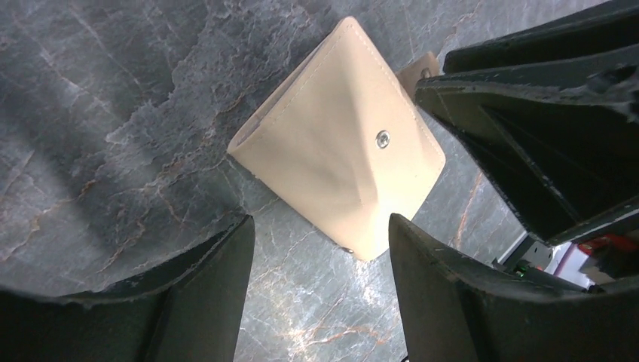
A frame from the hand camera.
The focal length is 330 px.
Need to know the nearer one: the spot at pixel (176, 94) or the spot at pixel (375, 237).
The spot at pixel (176, 94) is the nearer one.
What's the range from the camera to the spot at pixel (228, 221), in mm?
I'd estimate 147 mm.
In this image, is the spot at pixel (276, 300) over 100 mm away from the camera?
yes
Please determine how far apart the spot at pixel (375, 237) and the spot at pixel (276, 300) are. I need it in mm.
Estimated: 63 mm.
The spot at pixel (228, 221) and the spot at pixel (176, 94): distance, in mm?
About 58 mm apart.
